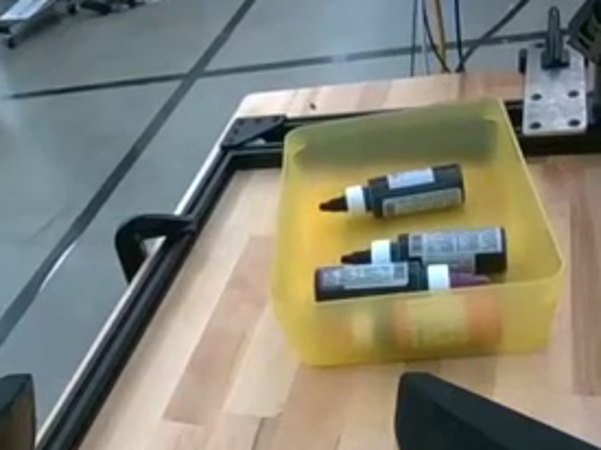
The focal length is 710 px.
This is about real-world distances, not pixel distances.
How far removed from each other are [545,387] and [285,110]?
0.50 m

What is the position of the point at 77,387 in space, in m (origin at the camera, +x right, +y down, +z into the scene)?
(-0.173, 0.127, 0.525)

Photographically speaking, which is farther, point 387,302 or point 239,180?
point 239,180

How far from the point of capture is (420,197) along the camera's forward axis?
63.2 cm

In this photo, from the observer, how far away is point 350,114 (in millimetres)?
796

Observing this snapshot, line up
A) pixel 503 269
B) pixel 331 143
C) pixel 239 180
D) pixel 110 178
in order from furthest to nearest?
pixel 110 178 > pixel 239 180 > pixel 331 143 > pixel 503 269

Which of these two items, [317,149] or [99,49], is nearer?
[317,149]

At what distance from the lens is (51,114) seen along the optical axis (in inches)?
131.81

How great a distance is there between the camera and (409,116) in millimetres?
689

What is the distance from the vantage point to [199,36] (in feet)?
12.34

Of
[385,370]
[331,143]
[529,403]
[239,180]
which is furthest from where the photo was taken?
[239,180]

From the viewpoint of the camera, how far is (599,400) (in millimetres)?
467

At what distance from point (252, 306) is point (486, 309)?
0.625ft

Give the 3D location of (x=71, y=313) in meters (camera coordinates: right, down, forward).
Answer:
(-0.697, 0.268, 2.065)

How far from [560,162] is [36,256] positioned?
2.04 metres

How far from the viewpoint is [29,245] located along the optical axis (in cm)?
242.4

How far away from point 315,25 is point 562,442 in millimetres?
3563

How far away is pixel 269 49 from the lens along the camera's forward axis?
3412mm

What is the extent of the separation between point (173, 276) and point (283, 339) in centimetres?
14.2

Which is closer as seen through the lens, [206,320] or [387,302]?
[387,302]

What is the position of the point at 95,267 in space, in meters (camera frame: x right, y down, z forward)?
(-0.671, 0.137, 2.242)

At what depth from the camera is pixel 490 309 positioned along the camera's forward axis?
485 mm

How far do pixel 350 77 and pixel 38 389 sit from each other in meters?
1.81
